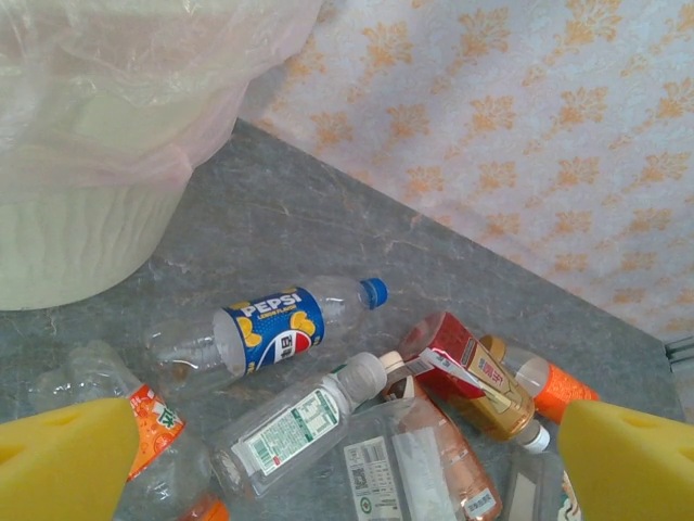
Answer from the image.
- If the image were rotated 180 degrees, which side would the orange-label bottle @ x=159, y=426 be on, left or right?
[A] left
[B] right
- B
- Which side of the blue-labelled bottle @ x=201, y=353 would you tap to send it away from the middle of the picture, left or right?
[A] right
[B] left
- A
